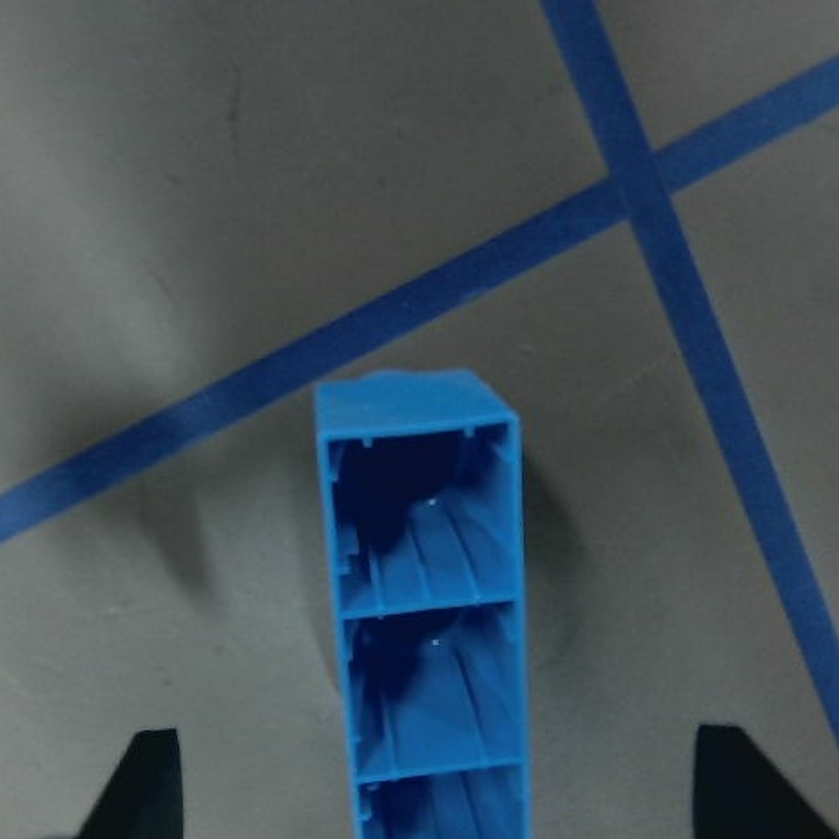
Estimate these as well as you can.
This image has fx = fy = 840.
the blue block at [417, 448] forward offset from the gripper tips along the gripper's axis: 0.9 inches
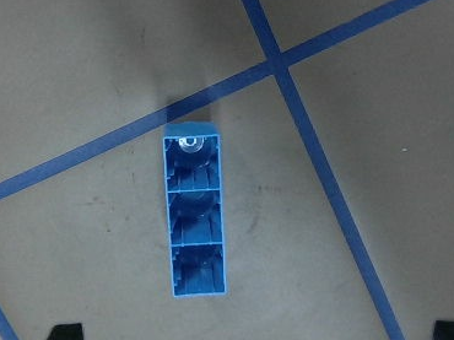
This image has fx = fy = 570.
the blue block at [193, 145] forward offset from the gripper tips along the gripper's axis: 7.5 inches
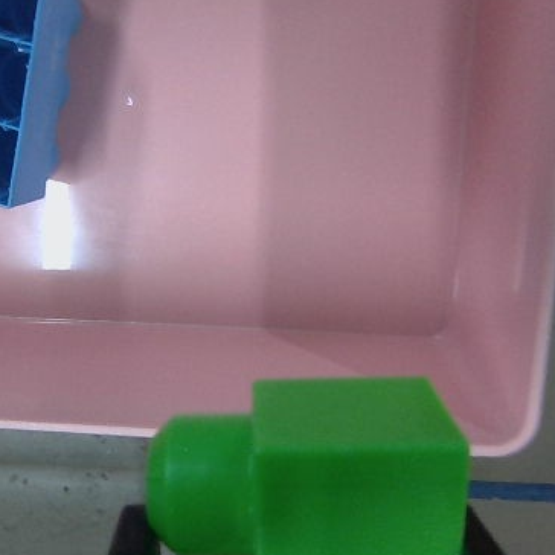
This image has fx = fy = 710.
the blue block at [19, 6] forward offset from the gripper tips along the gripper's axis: 5.9 inches
